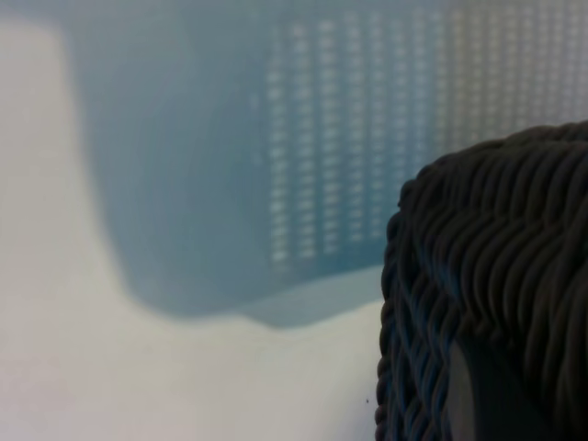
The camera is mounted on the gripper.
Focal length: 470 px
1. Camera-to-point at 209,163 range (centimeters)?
approx. 17.4cm
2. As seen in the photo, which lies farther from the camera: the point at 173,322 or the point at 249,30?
the point at 173,322
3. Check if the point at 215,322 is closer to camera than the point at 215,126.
no
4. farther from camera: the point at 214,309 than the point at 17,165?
yes
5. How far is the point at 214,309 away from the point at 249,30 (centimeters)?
approx. 11.1cm
